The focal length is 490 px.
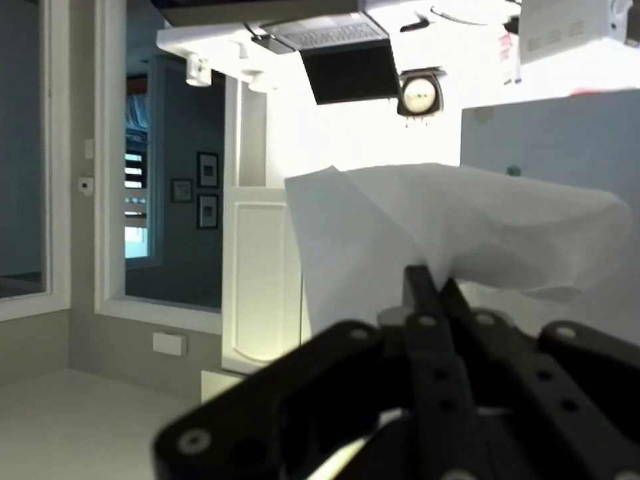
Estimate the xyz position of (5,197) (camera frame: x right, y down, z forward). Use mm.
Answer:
(-2634, -356, 4244)

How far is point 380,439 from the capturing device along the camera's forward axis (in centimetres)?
8.9

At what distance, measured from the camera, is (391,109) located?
215.8 centimetres

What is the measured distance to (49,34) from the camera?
3.236 m

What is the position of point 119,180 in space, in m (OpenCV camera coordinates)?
(-1.280, -0.383, 3.201)

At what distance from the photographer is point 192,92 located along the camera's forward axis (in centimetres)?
646.2

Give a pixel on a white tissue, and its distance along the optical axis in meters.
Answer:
[375, 220], 0.174 meters

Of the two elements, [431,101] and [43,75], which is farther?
[43,75]

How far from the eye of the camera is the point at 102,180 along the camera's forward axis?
313.0 cm

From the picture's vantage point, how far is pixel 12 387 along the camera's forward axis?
2.848 m

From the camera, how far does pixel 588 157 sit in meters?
0.272

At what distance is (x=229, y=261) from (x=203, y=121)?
4919 millimetres

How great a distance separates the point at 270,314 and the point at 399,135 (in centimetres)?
95.1

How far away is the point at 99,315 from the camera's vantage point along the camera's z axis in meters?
3.060

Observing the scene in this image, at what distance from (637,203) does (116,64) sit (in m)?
3.487

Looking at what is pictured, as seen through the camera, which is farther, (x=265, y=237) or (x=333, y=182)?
(x=265, y=237)

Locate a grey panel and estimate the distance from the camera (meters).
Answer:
(633,140), 0.257 meters

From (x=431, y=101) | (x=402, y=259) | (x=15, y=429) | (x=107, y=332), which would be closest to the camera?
(x=402, y=259)

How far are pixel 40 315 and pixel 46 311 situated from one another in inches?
1.70
